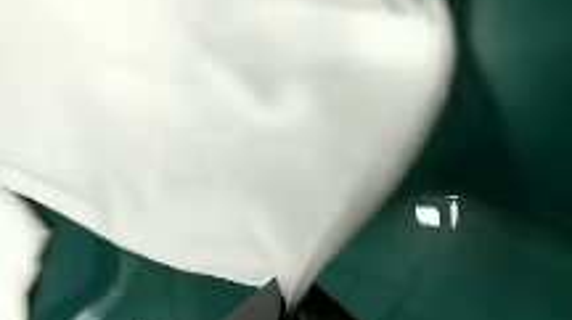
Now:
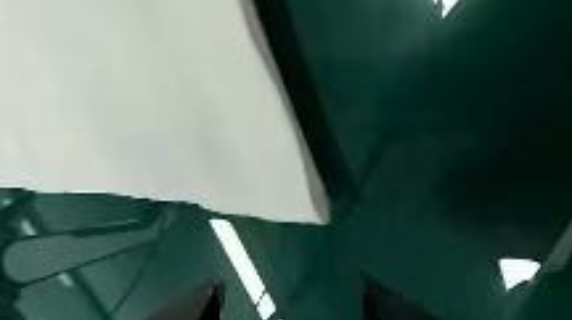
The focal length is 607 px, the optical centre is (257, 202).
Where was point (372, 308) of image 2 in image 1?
on the gripper
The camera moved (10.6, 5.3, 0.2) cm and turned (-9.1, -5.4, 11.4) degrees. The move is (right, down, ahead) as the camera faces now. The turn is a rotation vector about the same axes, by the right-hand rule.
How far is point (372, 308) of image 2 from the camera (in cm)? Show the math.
Same point in image 1: it moves with the camera, so can't triangulate
Estimated depth ≈ 15.2 cm
